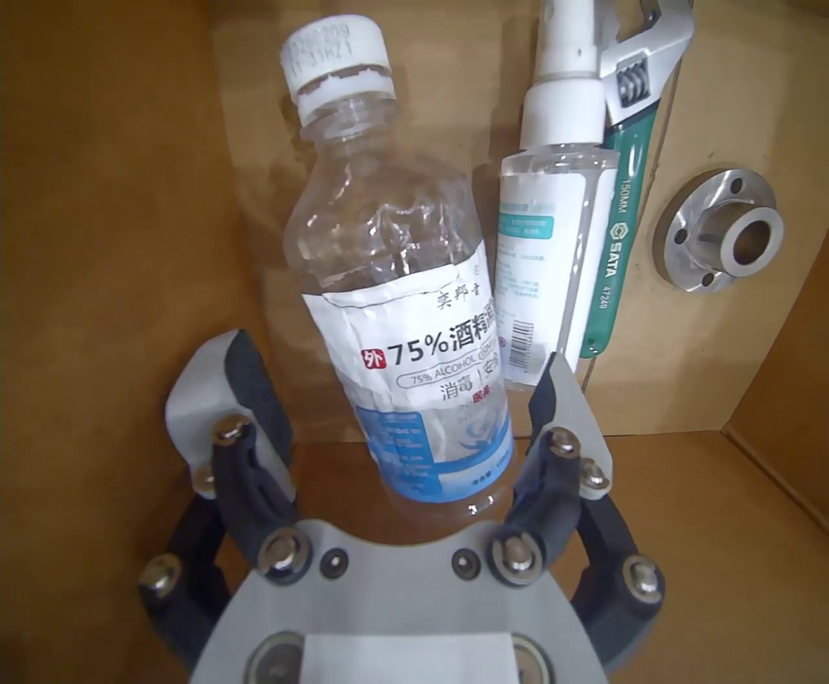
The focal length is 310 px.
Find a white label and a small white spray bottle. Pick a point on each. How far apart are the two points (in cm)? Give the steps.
White label: at (412, 345), depth: about 9.5 cm
Small white spray bottle: at (557, 186), depth: about 10.0 cm
Gap across the image: about 7.1 cm
Depth gap = 10.0 - 9.5 = 0.5 cm
Distance = sqrt(gap across the image^2 + depth gap^2) = sqrt(7.1^2 + 0.5^2) = 7.1 cm
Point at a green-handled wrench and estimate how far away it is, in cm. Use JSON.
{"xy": [637, 67], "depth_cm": 9.9}
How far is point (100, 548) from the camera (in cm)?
6.7
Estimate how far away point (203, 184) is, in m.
0.108
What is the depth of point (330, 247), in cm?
8.6
